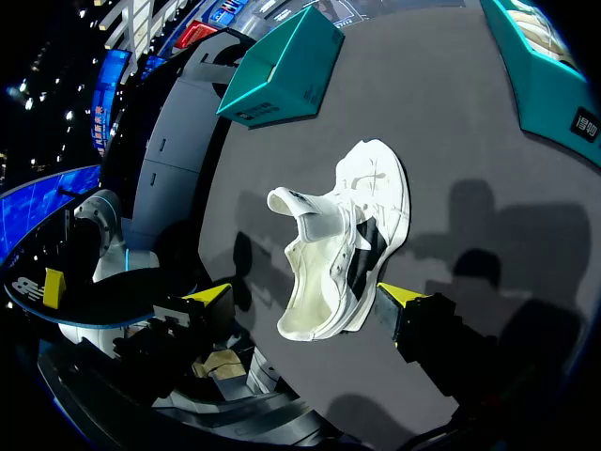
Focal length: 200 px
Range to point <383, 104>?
29.3 centimetres.

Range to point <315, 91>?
38.8 centimetres.

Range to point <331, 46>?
36.8 centimetres.

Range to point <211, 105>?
211.0 centimetres.

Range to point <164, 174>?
197.5 centimetres.

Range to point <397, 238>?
23.6 centimetres.

